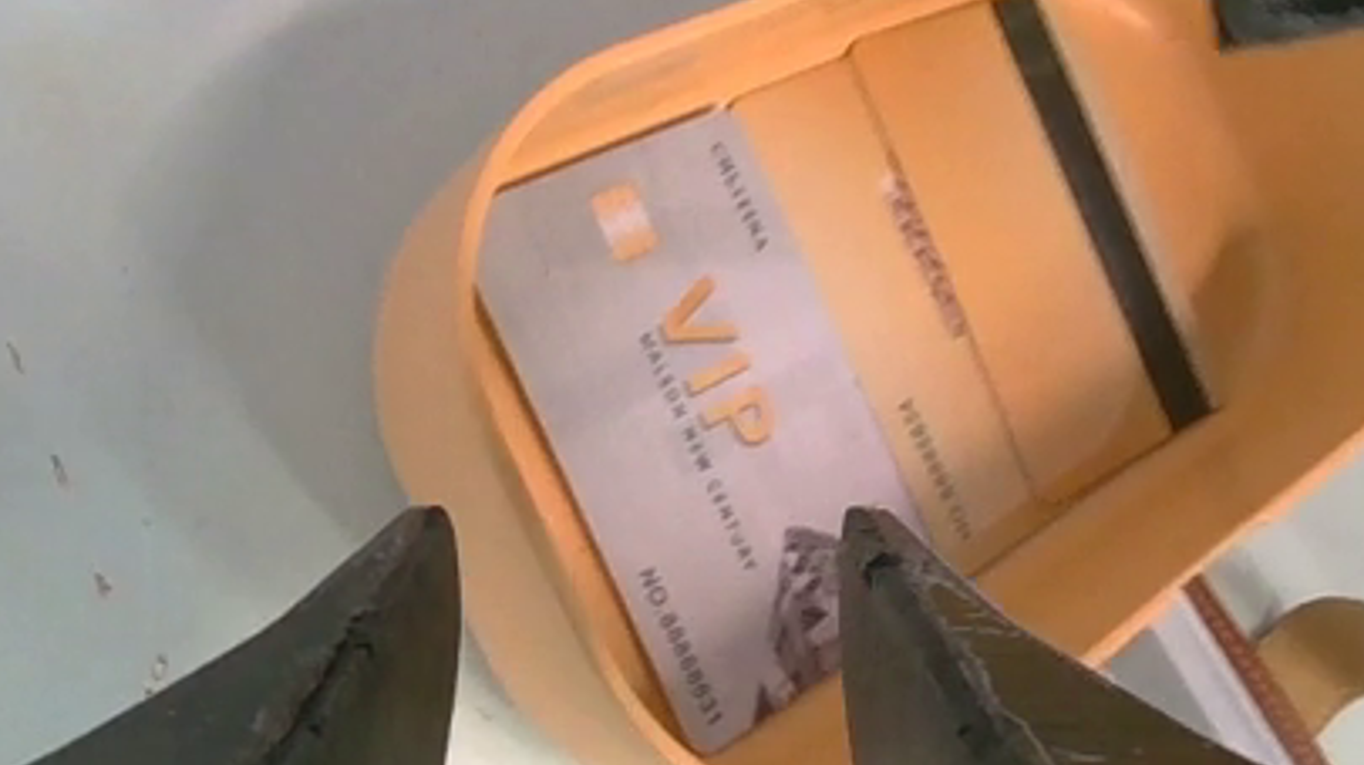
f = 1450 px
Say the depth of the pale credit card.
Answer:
21.6 cm
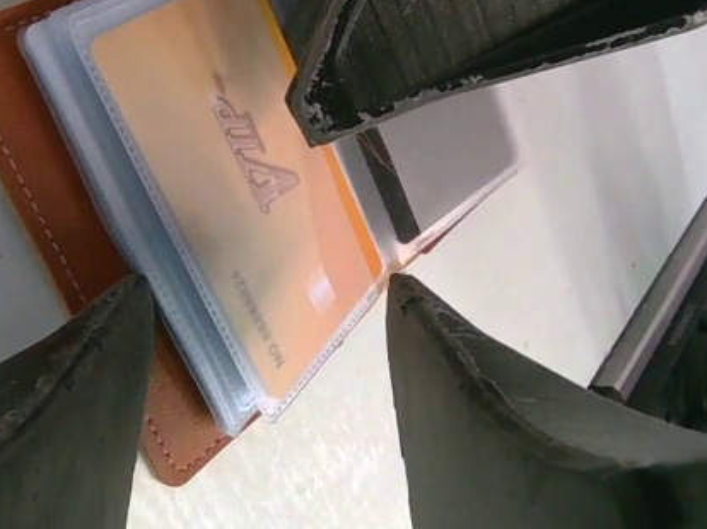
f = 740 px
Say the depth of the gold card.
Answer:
15.7 cm
